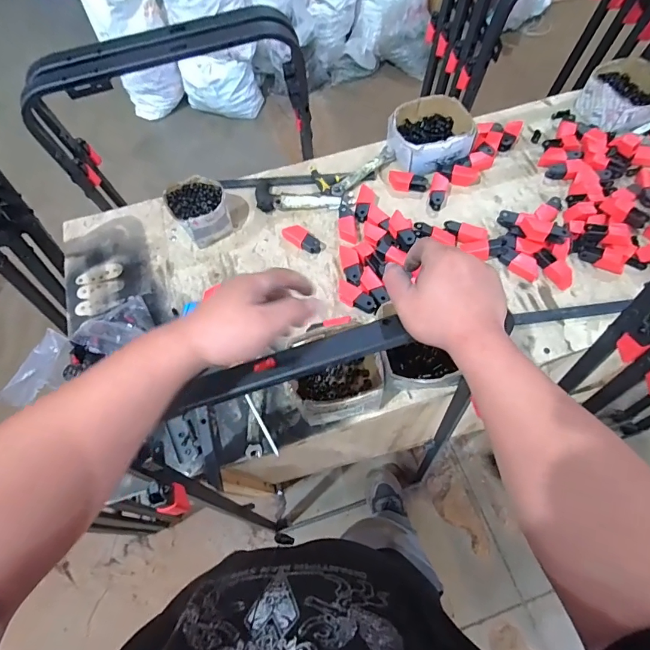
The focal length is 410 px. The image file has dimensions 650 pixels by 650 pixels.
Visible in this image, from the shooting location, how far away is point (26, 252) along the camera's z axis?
82.7cm

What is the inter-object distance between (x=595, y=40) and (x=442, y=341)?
1457 mm

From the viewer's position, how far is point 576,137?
3.305ft

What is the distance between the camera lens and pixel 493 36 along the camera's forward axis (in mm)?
878

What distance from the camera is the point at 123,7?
1846mm

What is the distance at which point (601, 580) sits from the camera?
0.858ft

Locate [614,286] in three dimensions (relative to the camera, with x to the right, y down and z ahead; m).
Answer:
(0.584, -0.077, 0.836)

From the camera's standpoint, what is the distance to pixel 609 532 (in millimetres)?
266

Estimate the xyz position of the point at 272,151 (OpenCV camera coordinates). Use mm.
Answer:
(-323, -1073, 2560)

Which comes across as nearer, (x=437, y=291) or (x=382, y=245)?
(x=437, y=291)

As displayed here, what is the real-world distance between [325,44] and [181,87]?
891 millimetres

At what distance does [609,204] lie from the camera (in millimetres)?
879

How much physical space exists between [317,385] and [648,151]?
0.986m

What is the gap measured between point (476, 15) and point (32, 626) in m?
2.014

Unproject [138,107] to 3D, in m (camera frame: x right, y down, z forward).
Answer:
(-1.032, -1.204, 2.295)

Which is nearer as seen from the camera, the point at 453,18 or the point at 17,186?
the point at 453,18

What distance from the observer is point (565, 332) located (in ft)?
2.586

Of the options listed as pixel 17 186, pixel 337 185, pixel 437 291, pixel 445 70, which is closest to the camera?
pixel 437 291

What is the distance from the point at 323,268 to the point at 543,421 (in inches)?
23.88

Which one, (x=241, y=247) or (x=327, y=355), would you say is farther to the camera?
(x=241, y=247)

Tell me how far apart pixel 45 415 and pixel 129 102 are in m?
2.524

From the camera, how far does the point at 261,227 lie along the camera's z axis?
0.916m

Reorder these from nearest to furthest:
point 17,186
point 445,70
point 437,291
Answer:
point 437,291 → point 445,70 → point 17,186
